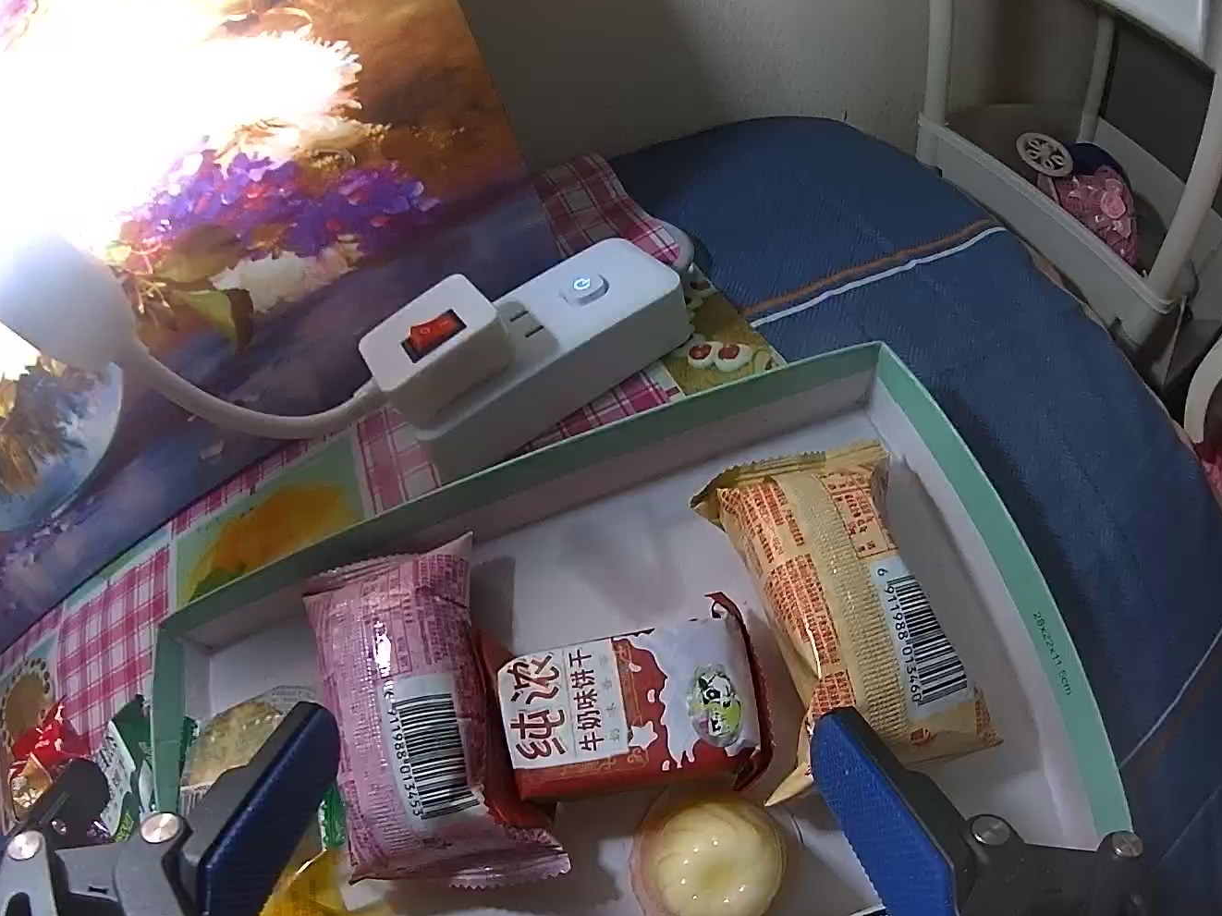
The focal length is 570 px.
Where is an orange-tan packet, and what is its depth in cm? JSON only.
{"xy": [848, 591], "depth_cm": 12.3}
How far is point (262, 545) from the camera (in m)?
0.226
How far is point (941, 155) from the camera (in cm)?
27.2
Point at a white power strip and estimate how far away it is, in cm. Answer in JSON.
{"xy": [560, 350], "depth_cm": 19.1}
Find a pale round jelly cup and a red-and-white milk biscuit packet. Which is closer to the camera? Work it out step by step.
Pale round jelly cup: at (710, 866), depth ≈ 10.8 cm
Red-and-white milk biscuit packet: at (635, 711), depth ≈ 13.6 cm
Depths: 10.8 < 13.6
Closer: pale round jelly cup
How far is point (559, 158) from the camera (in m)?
0.290
